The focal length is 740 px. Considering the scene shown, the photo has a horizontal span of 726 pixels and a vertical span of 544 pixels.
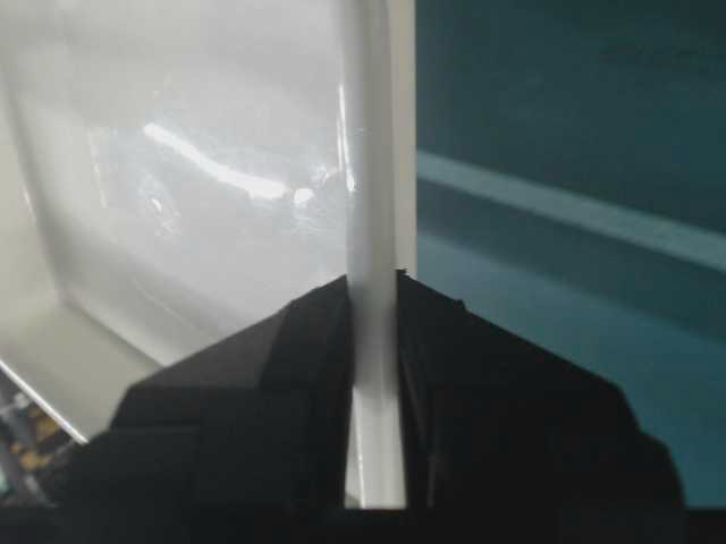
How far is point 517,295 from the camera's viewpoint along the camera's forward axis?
0.306 m

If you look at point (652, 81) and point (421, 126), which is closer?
point (652, 81)

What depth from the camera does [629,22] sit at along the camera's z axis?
0.704 feet

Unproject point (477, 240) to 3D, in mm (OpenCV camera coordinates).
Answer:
(49, -17, 307)

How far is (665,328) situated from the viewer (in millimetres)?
259

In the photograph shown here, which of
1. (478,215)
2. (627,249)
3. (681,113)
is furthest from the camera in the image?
(478,215)

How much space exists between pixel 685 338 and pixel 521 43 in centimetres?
11.5

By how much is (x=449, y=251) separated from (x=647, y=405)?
101 millimetres

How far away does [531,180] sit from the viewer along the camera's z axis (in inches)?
10.63

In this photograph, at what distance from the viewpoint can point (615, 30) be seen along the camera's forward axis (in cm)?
21.8

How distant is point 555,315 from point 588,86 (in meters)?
0.098

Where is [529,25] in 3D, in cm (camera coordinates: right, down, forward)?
(5.5, -8.3, 23.9)

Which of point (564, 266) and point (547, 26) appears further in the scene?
point (564, 266)

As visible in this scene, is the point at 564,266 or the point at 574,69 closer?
the point at 574,69

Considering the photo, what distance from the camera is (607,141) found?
239mm

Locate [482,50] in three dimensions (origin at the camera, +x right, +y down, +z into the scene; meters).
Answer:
(0.043, -0.081, 0.257)

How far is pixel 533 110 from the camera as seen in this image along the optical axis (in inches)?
9.99

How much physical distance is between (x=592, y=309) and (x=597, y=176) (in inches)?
2.23

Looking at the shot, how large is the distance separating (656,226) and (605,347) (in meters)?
0.061

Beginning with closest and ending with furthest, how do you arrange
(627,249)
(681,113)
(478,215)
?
1. (681,113)
2. (627,249)
3. (478,215)

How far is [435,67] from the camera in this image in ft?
0.907

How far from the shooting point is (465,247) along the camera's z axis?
0.314m

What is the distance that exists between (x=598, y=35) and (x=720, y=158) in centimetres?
5.1
